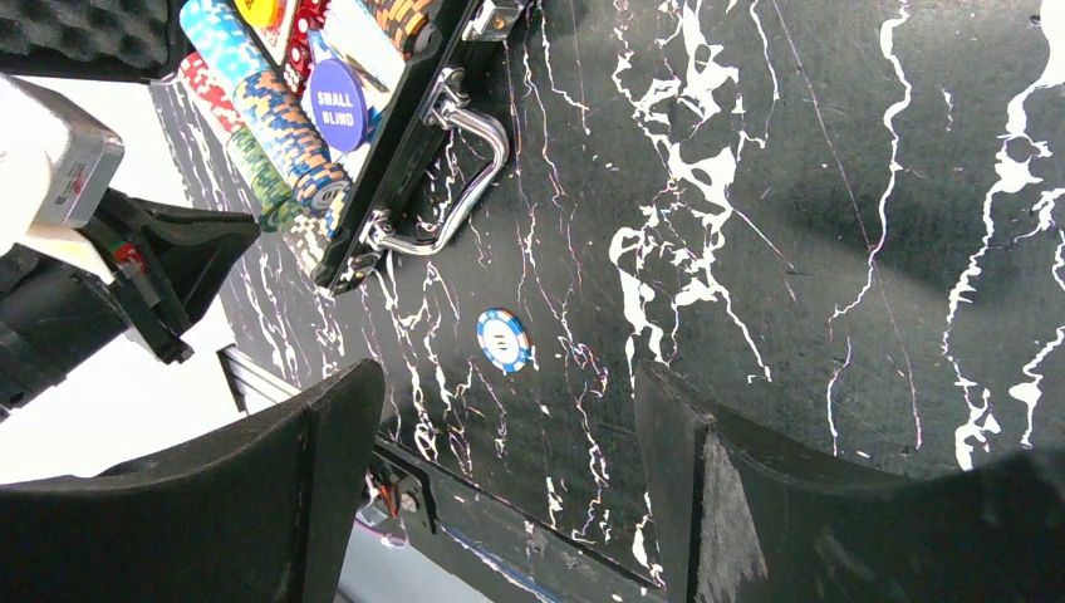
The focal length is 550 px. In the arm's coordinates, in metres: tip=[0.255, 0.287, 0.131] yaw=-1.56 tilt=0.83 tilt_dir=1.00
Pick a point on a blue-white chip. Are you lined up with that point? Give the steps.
Blue-white chip: pixel (500, 333)
Where the gripper would land if lowered vertically: (698, 258)
Error right in the image ~ -0.115 m
Error up in the image ~ -0.076 m
Image right, in the arm's axes = (cos(yaw), sin(yaw)) = (cos(-1.56), sin(-1.56)) = (0.011, -1.000)
Image up, in the arm's axes = (-sin(yaw), cos(yaw)) = (1.000, 0.011)
Move = error right * image right + error up * image up = -0.115 * (0.011, -1.000) + (-0.076) * (1.000, 0.011) = (-0.077, 0.114) m
Goal = tip + move = (0.255, 0.287) + (-0.077, 0.114) = (0.178, 0.401) m
Length of the move = sqrt((-0.077)**2 + 0.114**2) = 0.138 m
Lined up (within 0.02 m)? 0.138 >= 0.02, so no
